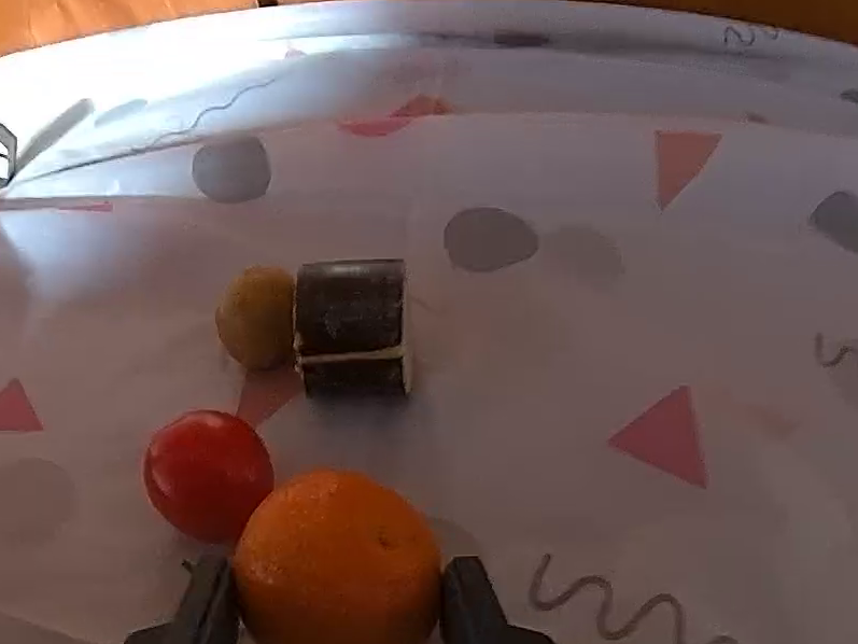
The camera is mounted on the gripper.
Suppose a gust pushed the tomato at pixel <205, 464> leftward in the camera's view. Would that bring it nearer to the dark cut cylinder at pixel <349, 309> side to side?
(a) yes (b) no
b
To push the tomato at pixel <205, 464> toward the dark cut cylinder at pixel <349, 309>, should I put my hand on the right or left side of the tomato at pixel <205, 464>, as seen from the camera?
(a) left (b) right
a
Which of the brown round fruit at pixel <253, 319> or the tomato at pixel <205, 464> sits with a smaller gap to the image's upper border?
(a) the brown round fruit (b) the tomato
a
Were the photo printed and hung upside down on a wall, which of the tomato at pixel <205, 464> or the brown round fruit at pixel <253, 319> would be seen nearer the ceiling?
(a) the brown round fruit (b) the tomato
b
